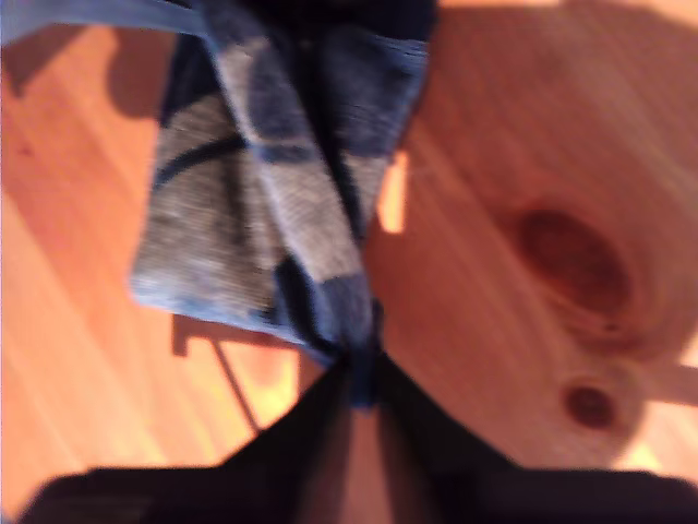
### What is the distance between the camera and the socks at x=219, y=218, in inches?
Maybe 5.4 inches.

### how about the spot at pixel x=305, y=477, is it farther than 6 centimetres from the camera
Yep

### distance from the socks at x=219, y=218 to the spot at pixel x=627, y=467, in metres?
Somewhere around 0.132 metres.

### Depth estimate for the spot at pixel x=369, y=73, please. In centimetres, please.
About 13.4 centimetres.

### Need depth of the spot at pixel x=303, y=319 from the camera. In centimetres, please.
The depth is 13.3 centimetres.

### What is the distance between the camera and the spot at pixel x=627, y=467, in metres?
The camera is 0.138 metres from the spot at pixel x=627, y=467.

